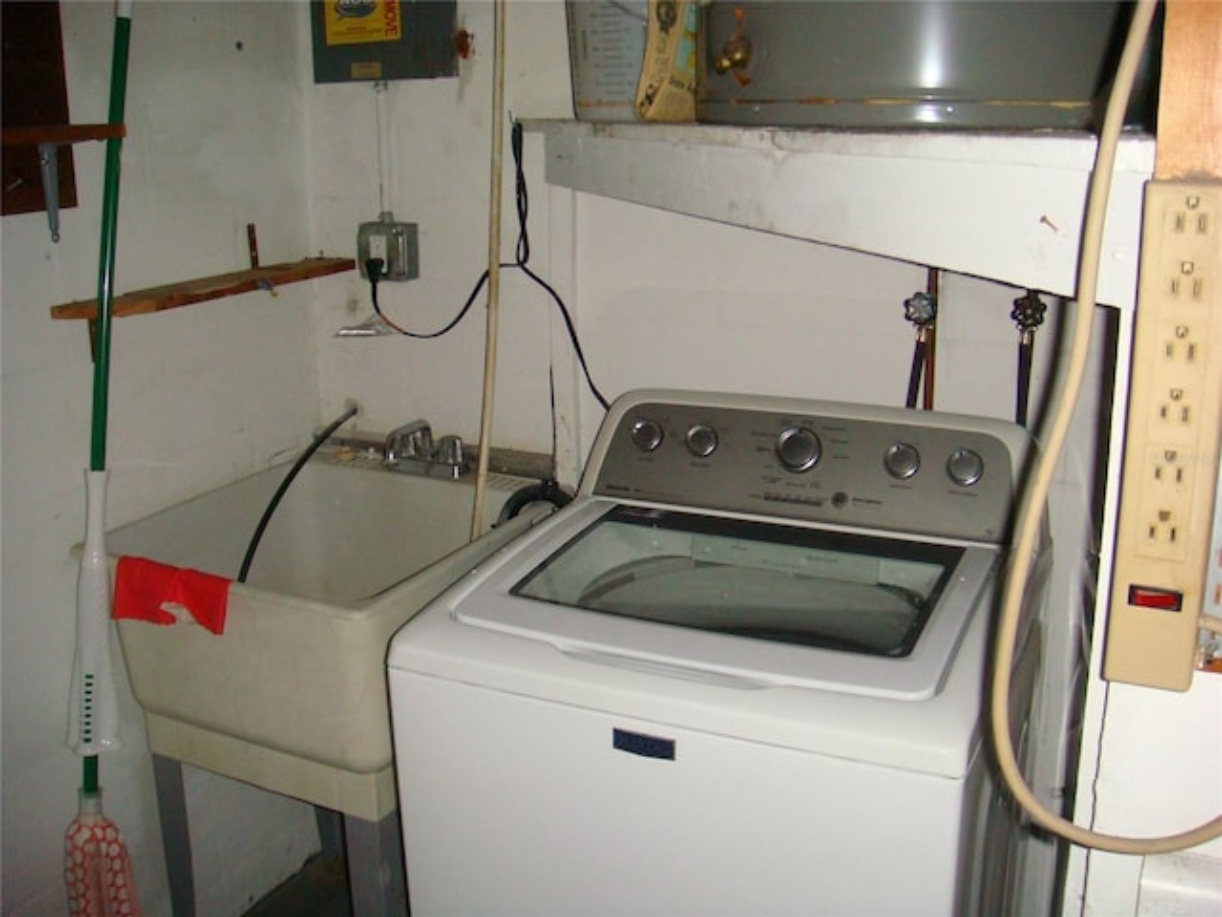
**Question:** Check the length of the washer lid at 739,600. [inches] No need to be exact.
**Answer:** 25 in

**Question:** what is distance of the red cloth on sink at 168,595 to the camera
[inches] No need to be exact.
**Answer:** 90 in

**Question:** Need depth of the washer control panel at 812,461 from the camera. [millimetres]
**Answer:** 2220 mm

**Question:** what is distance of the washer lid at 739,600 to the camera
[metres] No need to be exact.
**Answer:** 2.17 m

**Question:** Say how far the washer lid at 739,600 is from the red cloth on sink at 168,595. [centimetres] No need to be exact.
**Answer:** 78 cm

